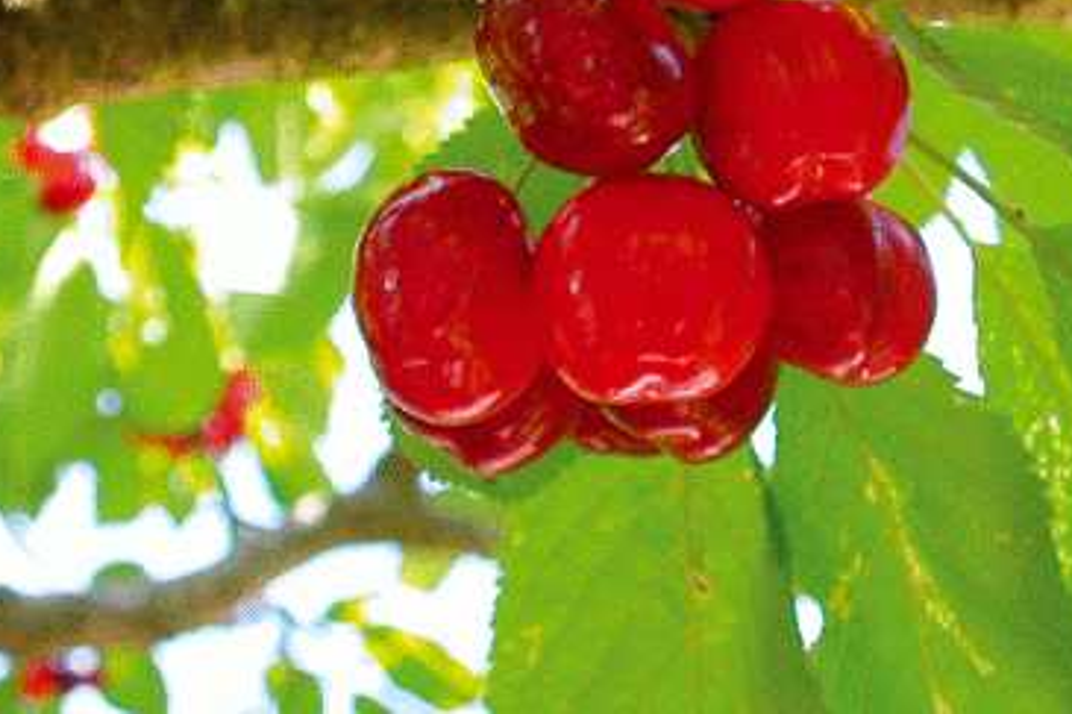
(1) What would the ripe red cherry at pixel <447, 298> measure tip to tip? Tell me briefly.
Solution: Around 0.022 m long.
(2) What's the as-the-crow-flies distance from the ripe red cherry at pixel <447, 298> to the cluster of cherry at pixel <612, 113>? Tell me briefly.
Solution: Around 0.023 m, point to point.
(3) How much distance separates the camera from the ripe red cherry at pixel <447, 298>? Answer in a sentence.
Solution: Its depth is about 0.178 m.
